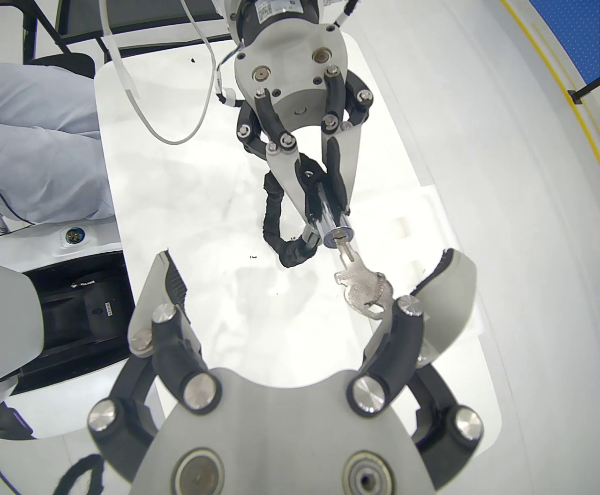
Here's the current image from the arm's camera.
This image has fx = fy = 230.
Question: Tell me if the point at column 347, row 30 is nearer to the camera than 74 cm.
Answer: No

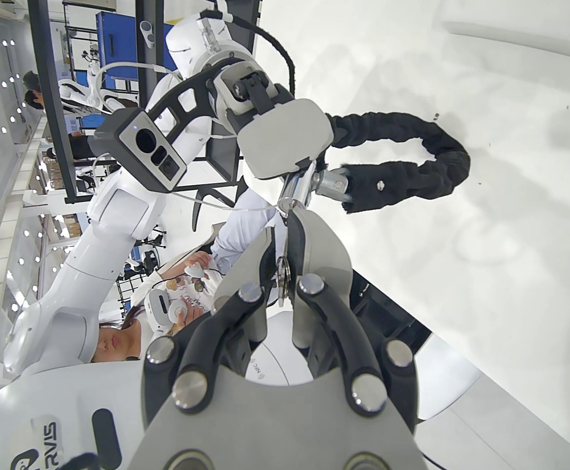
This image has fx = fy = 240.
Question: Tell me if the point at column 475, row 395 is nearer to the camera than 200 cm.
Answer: Yes

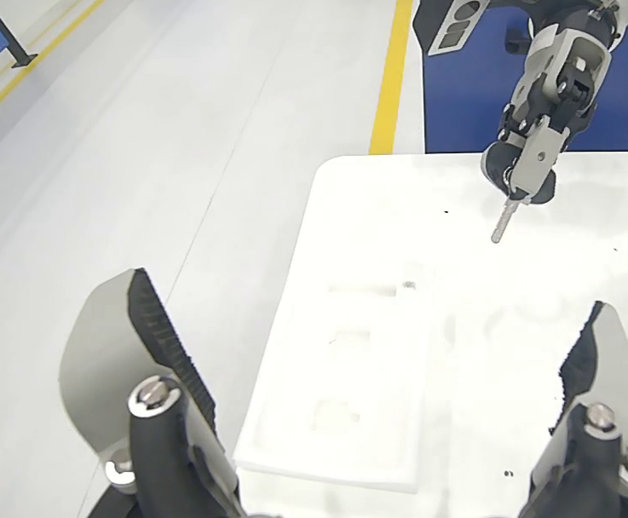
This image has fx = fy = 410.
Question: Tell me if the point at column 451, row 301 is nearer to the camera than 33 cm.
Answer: No

